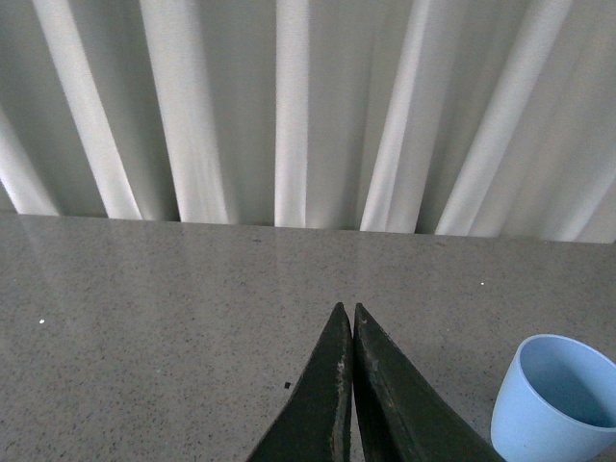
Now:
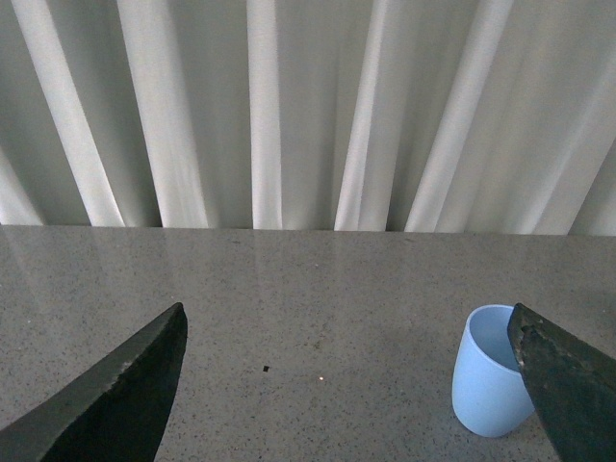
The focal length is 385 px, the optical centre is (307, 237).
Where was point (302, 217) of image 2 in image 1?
[327, 215]
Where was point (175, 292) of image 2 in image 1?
[193, 294]
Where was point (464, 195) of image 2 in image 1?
[503, 198]
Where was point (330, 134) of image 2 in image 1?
[361, 128]
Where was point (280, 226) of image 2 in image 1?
[303, 224]
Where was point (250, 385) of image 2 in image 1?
[270, 403]
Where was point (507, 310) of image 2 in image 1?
[563, 342]
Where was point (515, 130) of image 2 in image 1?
[565, 129]
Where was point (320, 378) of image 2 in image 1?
hidden
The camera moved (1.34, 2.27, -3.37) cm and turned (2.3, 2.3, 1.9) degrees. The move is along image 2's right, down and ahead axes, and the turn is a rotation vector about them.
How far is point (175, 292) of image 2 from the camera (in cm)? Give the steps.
Same point in image 1: (193, 294)
Lens distortion: small
With the camera's turn undone = (193, 294) rotated by (-2.3, -2.3, -1.9) degrees = (177, 315)
Parallax in y = 315 - 292 = 23 px
Pixels from centre = 315 - 237 = 78 px
Depth = (focal length × move down - pixels from centre × move ahead) / parallax = (385 × 2.27 - 78 × (-3.37)) / 23 = (873.95 - (-262.86)) / 23 = 1136.81 / 23 = 49.4 cm
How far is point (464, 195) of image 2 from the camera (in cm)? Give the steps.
Same point in image 1: (503, 198)
Lens distortion: small
With the camera's turn undone = (503, 198) rotated by (-2.3, -2.3, -1.9) degrees = (482, 208)
Parallax in x = 482 - 464 = 18 px
Pixels from centre = 482 - 307 = 175 px
Depth = (focal length × move right - pixels from centre × move ahead) / parallax = (385 × 1.34 - 175 × (-3.37)) / 18 = (515.9 - (-589.75)) / 18 = 1105.65 / 18 = 61.4 cm
